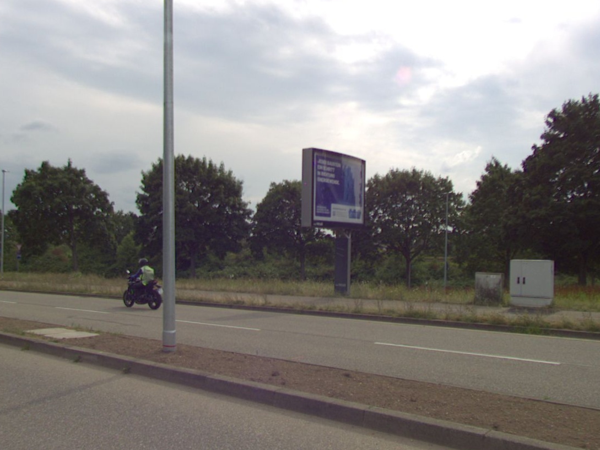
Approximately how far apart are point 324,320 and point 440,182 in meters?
45.4

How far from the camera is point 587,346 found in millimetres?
10369

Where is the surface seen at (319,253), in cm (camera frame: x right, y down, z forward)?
(189, 280, 5463)

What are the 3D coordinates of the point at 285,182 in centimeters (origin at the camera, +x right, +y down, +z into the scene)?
(-144, -389, 5273)

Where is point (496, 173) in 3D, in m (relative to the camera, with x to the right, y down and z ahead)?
(21.50, -5.44, 62.58)

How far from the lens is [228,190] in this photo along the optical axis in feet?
169

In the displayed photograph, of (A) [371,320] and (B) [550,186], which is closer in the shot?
(A) [371,320]

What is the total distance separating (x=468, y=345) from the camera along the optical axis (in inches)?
406

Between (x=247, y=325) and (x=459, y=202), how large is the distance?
4845 centimetres

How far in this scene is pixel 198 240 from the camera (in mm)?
50177

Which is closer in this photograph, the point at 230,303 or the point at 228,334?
the point at 228,334

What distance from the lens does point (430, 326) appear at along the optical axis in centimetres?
1356

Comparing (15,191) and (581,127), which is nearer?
(581,127)

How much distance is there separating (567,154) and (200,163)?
3254cm

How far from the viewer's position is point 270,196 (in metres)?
55.2

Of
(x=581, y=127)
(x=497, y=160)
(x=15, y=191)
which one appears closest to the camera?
(x=581, y=127)

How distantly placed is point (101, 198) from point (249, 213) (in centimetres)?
1432

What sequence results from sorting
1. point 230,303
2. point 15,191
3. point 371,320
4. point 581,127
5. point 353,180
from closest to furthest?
point 371,320 → point 230,303 → point 353,180 → point 581,127 → point 15,191

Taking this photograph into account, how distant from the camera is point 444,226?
5621 cm

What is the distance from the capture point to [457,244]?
191 ft

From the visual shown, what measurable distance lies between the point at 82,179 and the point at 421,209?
107 ft

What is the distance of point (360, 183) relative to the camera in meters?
22.7

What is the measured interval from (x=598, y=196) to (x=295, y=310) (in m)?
30.5
